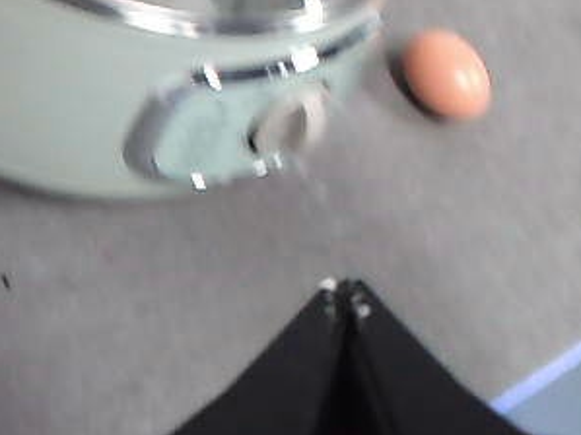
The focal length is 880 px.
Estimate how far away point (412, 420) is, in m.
0.089
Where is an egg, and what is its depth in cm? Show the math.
Location: (444, 68)
Endpoints: (446, 32), (446, 117)
Size in pixels = 117 - 32 = 85 px
Real size ~ 5.4 cm
Distance from the camera = focal length * real size / size in pixels = 880 * 5.4 / 85 = 55.9 cm
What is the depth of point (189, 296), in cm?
39.5
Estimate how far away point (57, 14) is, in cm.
28.8
